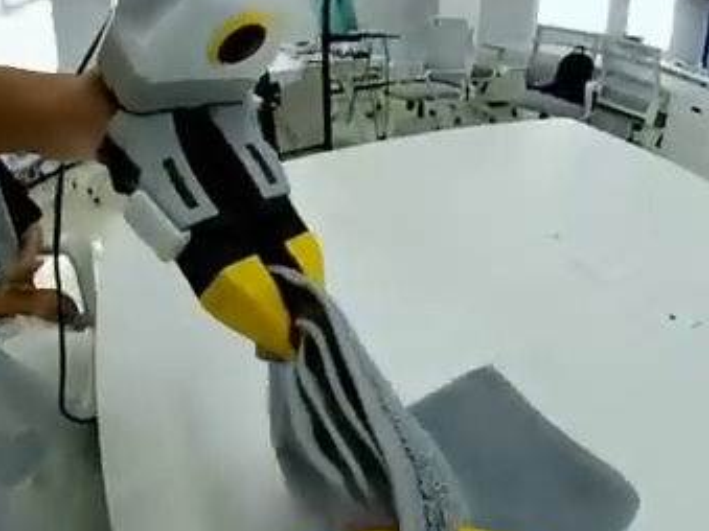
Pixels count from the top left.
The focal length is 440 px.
**I need to know: is the point at [379, 406] nearer the camera than the point at [592, 345] is?**
yes

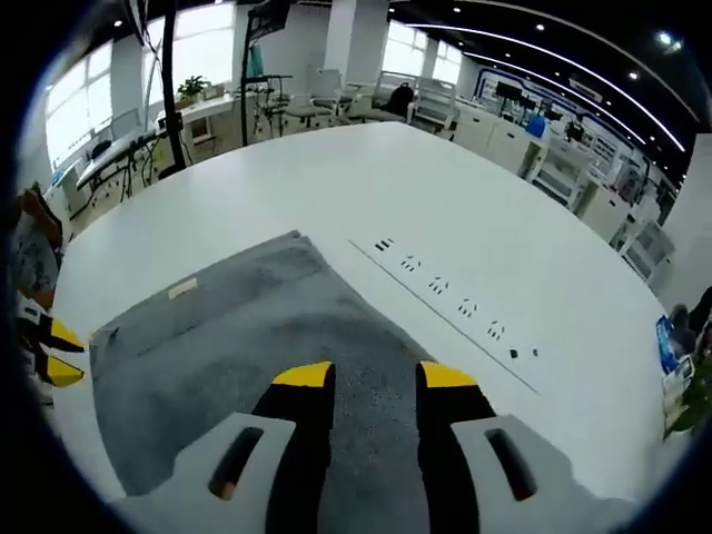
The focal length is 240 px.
**I need to know: is the point at [220, 217] nearer the camera than the point at [205, 405] is?**
no

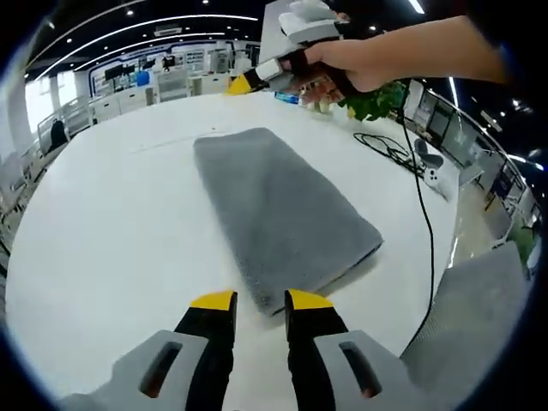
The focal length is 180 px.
**I need to know: is the point at [234, 114] nearer the camera than the point at [163, 135] is?**
no

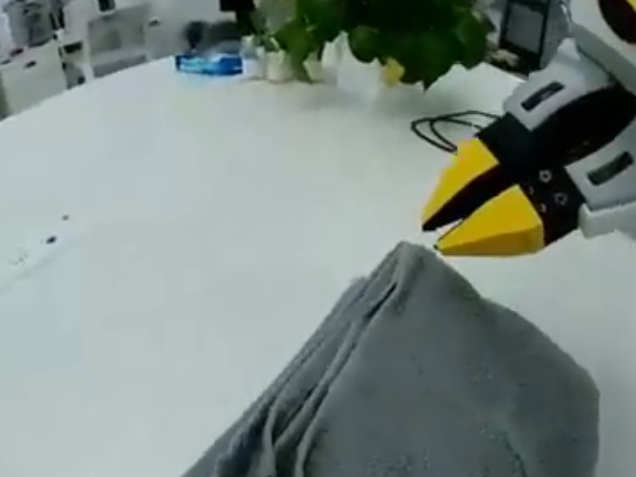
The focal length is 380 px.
**I need to know: is the point at [279, 304] nearer the camera than the point at [476, 306] is?**
no

